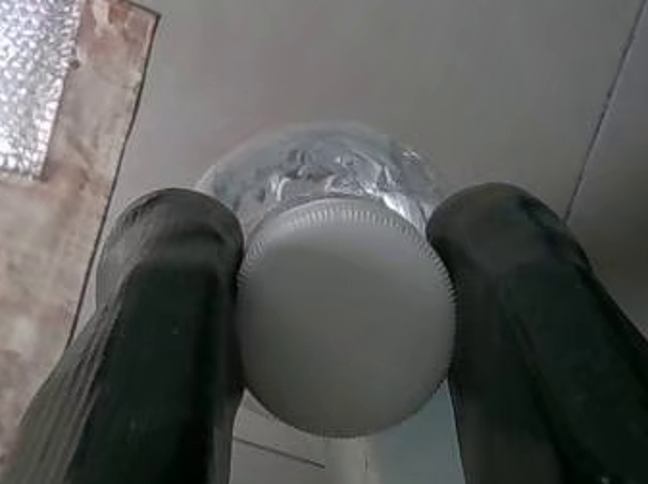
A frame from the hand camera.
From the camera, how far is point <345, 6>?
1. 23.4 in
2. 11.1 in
1.

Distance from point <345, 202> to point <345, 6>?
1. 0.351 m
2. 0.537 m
2.

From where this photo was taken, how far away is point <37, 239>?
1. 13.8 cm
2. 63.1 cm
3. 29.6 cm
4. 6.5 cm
2.

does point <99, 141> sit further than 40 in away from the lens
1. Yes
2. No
2.

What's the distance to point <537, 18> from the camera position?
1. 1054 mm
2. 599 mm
2.

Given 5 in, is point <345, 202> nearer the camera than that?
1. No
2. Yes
2.

